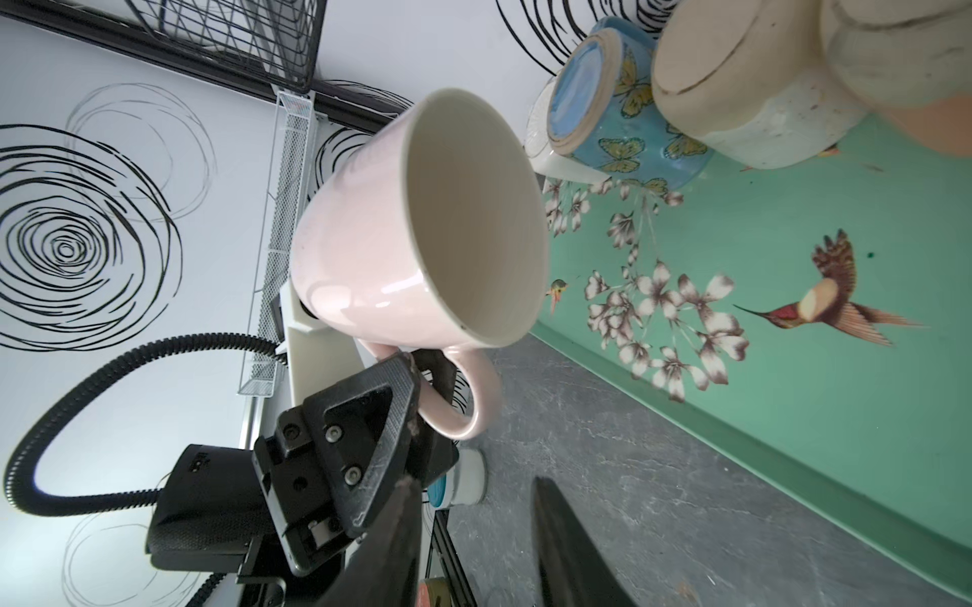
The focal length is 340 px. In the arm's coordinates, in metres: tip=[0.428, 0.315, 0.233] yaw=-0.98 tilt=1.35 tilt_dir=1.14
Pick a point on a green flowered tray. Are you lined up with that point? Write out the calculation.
Green flowered tray: pixel (838, 412)
Spot straight below the gripper: (870, 507)
Offset right in the image ≈ 0.004 m
Offset up in the image ≈ 0.042 m
Image right, in the arm's axes = (cos(yaw), sin(yaw)) = (cos(-0.98), sin(-0.98)) = (0.557, -0.830)
Image up, in the arm's axes = (-sin(yaw), cos(yaw)) = (0.830, 0.557)
Move = offset right * image right + offset up * image up = 0.004 * (0.557, -0.830) + 0.042 * (0.830, 0.557) = (0.037, 0.020) m
New position = tip + move = (0.428, 0.315) + (0.037, 0.020) = (0.465, 0.335) m
Length of the move = sqrt(0.037^2 + 0.020^2) = 0.042 m
Lined up (within 0.02 m)? 0.042 >= 0.02, so no
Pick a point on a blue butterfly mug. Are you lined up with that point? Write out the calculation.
Blue butterfly mug: pixel (609, 127)
Spot straight below the gripper: (870, 507)
Offset right in the image ≈ -0.004 m
Offset up in the image ≈ 0.221 m
Image right, in the arm's axes = (cos(yaw), sin(yaw)) = (cos(-0.98), sin(-0.98)) = (0.557, -0.830)
Image up, in the arm's axes = (-sin(yaw), cos(yaw)) = (0.830, 0.557)
Move = offset right * image right + offset up * image up = -0.004 * (0.557, -0.830) + 0.221 * (0.830, 0.557) = (0.181, 0.126) m
New position = tip + move = (0.428, 0.315) + (0.181, 0.126) = (0.609, 0.441) m
Length of the move = sqrt(0.181^2 + 0.126^2) = 0.221 m
Lined up (within 0.02 m)? 0.221 >= 0.02, so no
